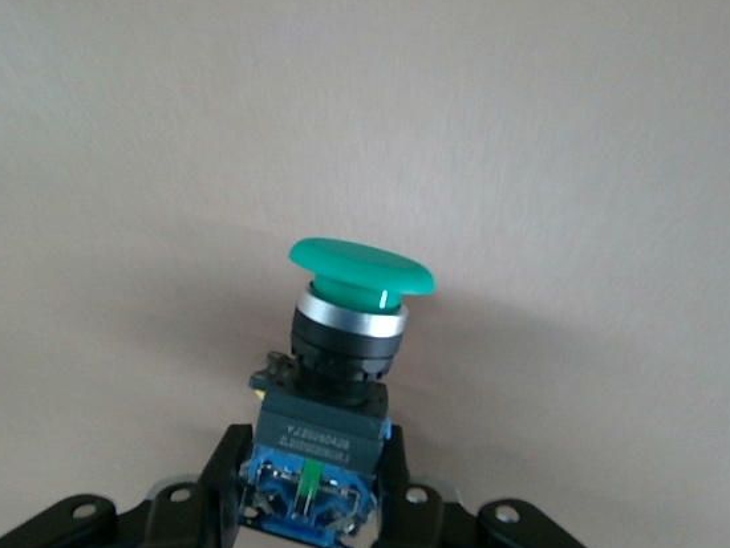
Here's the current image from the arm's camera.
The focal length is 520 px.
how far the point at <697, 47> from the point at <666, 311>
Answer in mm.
91 millimeters
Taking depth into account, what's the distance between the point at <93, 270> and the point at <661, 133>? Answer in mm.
212 millimeters
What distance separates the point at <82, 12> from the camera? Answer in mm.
191 millimeters
